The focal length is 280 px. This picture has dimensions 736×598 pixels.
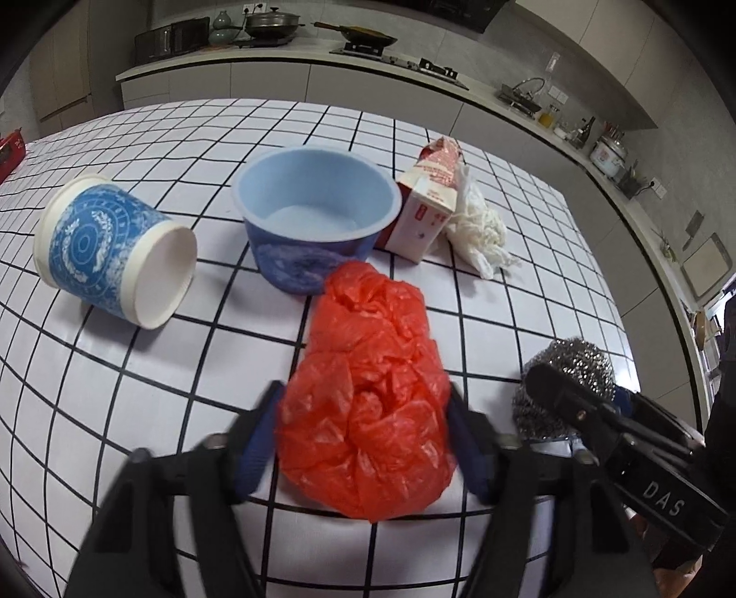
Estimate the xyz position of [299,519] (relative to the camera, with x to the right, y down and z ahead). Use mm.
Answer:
(-25, 88, 95)

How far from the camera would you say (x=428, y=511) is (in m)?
0.11

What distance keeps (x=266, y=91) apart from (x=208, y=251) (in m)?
1.48

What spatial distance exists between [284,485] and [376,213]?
0.458 feet

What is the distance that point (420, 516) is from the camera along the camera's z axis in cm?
10.5

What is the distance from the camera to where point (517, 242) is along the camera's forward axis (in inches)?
9.06

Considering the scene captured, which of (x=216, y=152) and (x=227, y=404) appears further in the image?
(x=216, y=152)

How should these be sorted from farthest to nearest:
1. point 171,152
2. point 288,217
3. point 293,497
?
point 171,152
point 288,217
point 293,497

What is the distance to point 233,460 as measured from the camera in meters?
0.07

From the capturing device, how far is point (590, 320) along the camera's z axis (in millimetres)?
206

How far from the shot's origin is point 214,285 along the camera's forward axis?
5.67 inches

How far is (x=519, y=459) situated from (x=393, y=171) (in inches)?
9.94

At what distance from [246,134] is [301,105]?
0.397 feet

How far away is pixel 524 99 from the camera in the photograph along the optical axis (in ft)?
3.63

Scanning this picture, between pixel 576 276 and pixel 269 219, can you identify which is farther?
pixel 576 276

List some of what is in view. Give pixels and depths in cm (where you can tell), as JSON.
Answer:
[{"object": "red-and-white carton", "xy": [427, 202], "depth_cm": 14.4}, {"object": "blue bowl", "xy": [318, 207], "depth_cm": 17.6}, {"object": "crumpled red plastic bag", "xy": [368, 405], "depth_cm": 8.7}, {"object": "white grid-patterned table", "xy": [137, 414], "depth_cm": 9.9}, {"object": "paper cup", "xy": [115, 253]}]

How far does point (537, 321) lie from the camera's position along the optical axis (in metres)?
0.18

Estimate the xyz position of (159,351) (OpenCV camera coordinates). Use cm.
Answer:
(-10.2, 2.0, 11.8)
